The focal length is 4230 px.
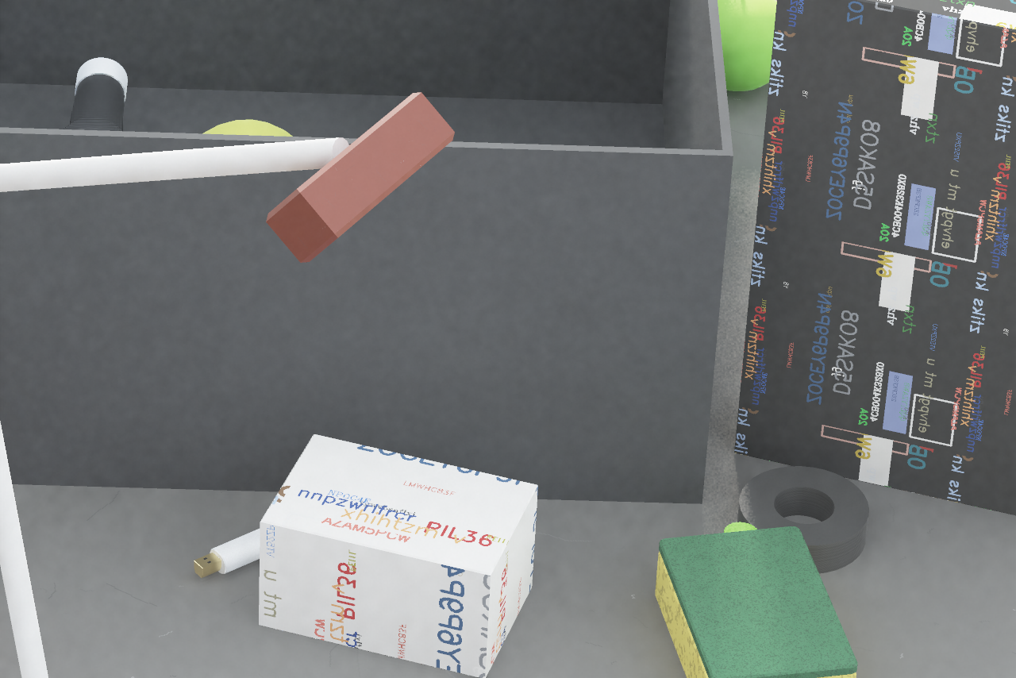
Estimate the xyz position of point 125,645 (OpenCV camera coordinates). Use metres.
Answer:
(-0.193, 0.155, 2.133)

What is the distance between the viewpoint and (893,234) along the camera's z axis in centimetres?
218.0

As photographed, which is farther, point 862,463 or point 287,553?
point 862,463

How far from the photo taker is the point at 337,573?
211.5 cm

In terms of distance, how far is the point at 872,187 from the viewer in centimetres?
216.8

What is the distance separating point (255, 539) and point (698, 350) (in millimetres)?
249

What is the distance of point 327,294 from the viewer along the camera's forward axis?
7.118ft

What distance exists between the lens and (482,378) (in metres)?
2.20

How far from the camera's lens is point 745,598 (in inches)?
83.77

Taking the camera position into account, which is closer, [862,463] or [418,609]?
[418,609]

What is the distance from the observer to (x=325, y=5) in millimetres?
2528

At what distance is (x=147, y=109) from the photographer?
8.333ft

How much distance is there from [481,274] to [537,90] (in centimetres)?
41.9

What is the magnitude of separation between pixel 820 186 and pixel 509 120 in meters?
0.41

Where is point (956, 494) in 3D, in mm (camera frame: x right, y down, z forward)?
(239, 83, 2258)

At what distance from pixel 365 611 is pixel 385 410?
13.4 centimetres

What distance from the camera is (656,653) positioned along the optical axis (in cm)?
214.6

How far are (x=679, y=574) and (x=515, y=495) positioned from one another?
92 millimetres

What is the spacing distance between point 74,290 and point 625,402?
0.961 ft

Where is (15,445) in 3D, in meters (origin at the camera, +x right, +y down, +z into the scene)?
(-0.259, 0.056, 2.223)
